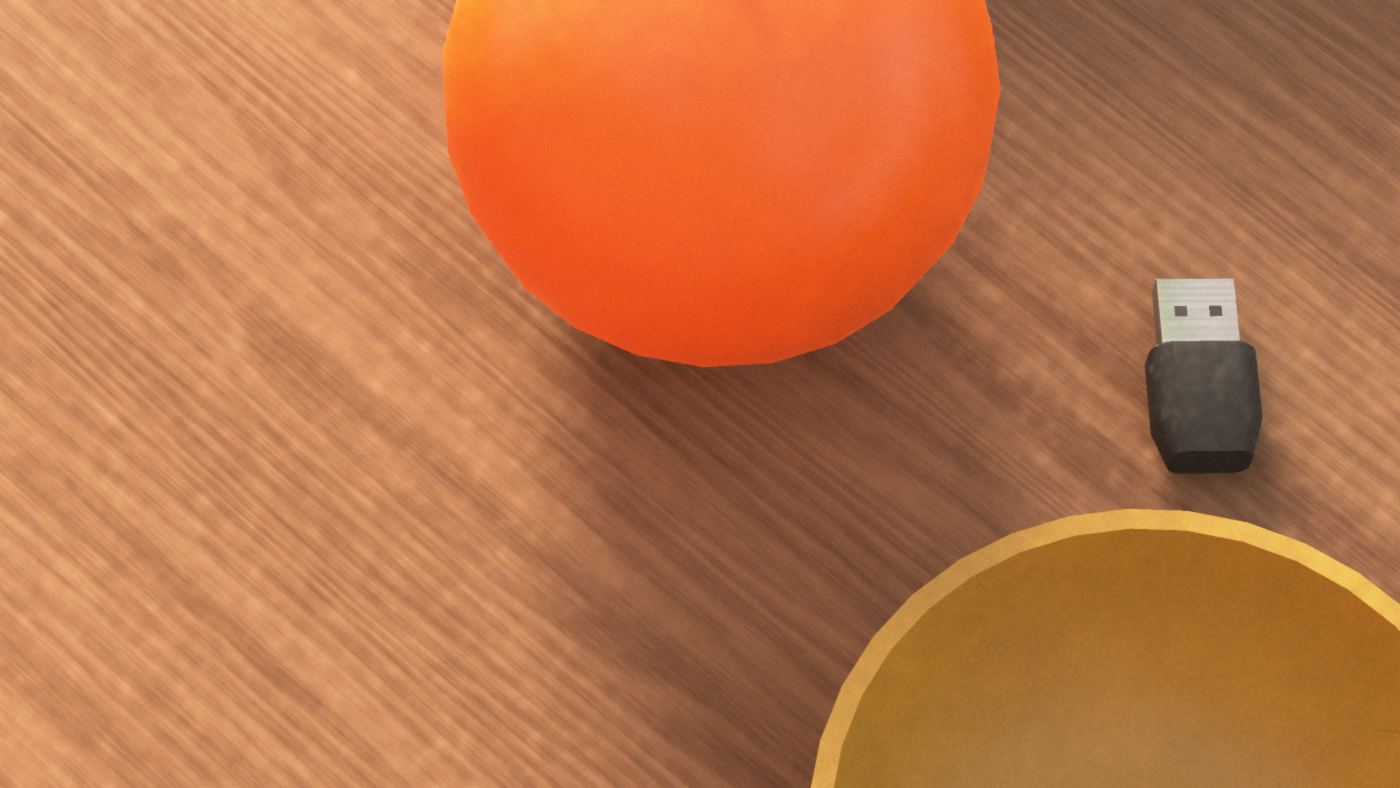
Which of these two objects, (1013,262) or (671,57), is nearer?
(671,57)

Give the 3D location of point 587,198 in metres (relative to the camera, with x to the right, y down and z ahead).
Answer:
(-0.015, -0.027, 0.471)

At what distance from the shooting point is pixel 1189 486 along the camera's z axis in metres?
0.518

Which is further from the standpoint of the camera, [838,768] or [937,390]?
[937,390]

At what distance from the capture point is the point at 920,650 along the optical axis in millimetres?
479

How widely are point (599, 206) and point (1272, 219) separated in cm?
12.3

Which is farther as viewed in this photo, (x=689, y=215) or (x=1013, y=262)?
(x=1013, y=262)

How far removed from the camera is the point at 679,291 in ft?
1.563

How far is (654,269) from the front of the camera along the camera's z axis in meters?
0.474

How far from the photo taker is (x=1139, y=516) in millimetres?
481

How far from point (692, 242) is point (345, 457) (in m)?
0.075

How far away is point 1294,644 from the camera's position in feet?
1.603

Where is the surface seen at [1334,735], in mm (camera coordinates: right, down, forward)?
(90, 48, 489)

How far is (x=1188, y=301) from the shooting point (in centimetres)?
52.3

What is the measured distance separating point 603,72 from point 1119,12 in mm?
120

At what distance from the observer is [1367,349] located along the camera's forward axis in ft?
1.735
